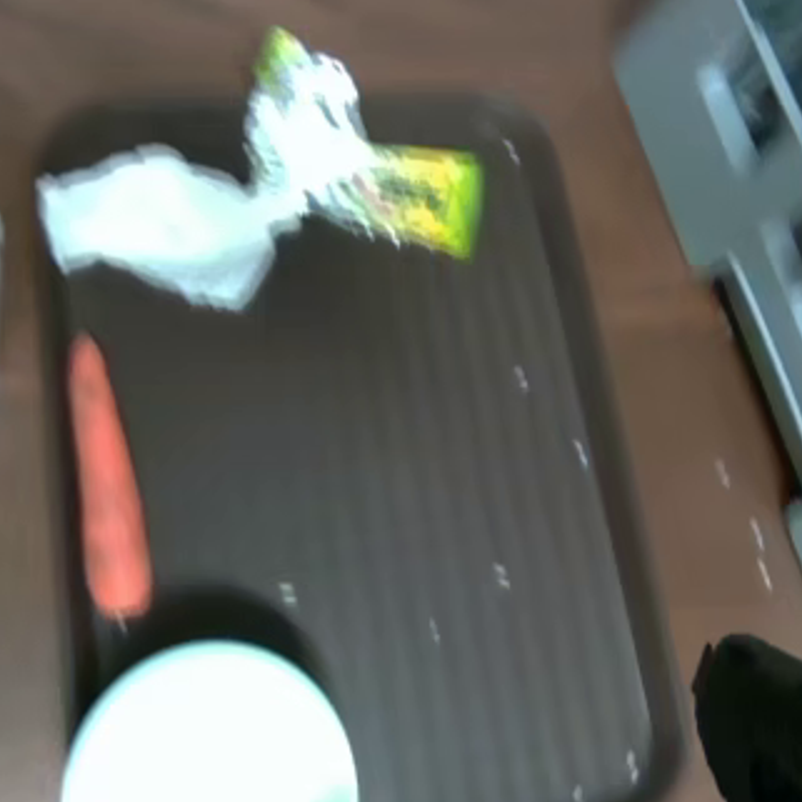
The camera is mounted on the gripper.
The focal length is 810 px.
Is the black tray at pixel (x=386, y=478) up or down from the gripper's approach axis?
Down.

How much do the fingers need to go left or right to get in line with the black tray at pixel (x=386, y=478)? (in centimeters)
Right: 3.7cm.

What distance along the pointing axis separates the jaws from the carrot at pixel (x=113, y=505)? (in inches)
9.5in.

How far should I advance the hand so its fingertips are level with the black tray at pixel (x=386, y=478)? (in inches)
11.5in.

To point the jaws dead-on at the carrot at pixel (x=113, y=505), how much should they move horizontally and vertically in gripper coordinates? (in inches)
Left: 3.6in / down: 5.4in.

